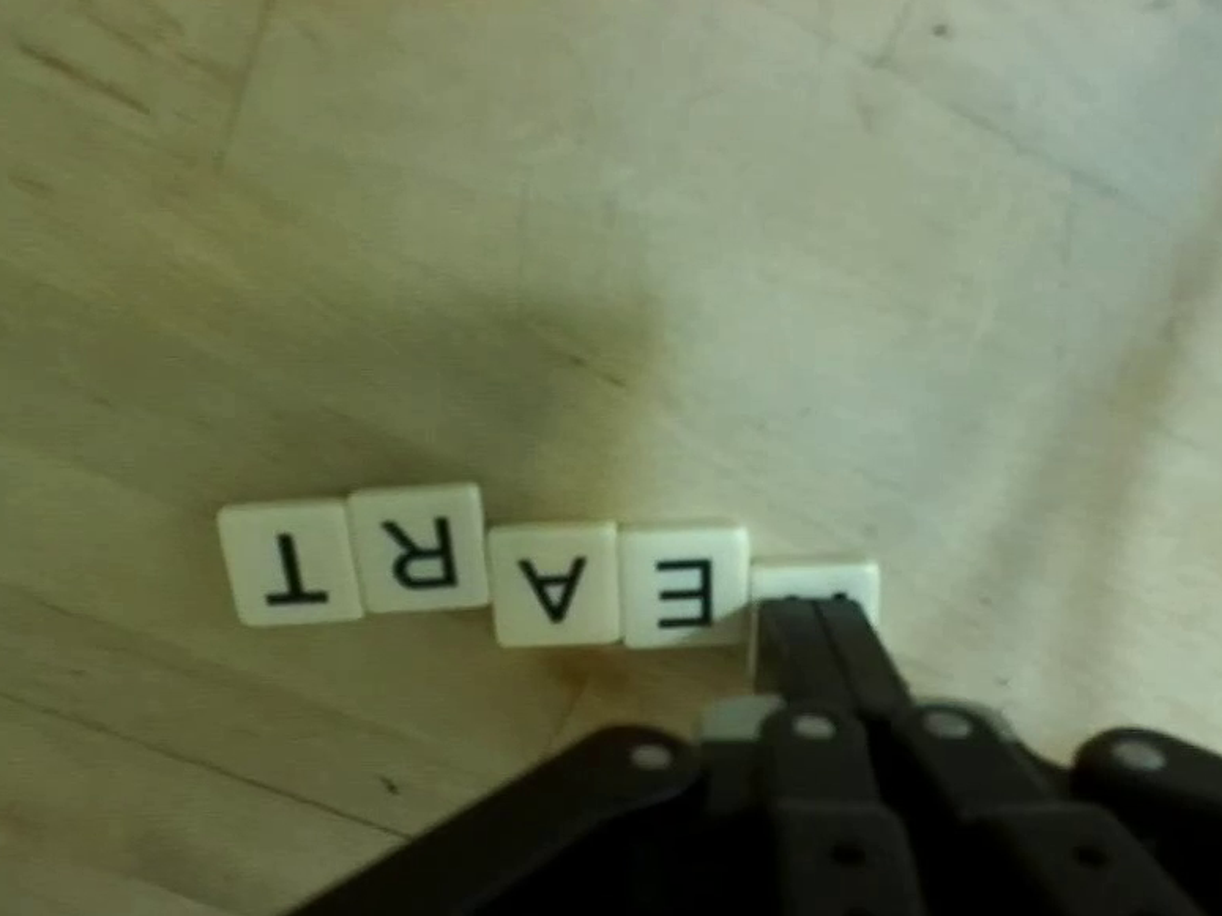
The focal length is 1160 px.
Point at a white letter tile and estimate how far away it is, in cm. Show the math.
Location: (815, 579)
Endpoints: (753, 566), (882, 595)
Size in the image = sqrt((882 - 753)**2 + (595 - 566)**2) = 132 px
Actual size ~ 2.0 cm
Distance = focal length * actual size / size in the image = 1160 * 2.0 / 132 = 17.6 cm
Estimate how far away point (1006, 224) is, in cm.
15.0
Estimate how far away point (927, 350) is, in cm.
15.7
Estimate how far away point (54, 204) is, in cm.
14.9
